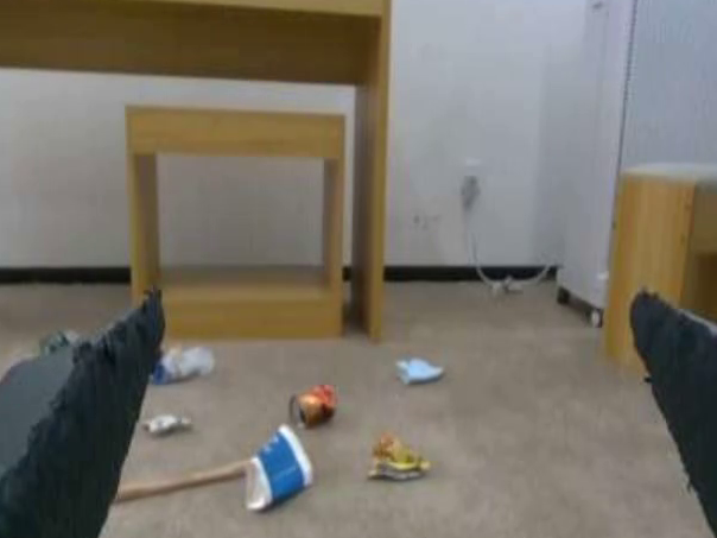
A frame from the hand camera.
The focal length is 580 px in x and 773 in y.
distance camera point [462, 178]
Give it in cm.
about 231cm
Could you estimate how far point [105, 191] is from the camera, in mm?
about 2056mm
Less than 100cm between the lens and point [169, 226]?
no
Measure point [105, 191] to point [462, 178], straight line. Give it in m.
about 1.36m
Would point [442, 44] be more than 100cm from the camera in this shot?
yes
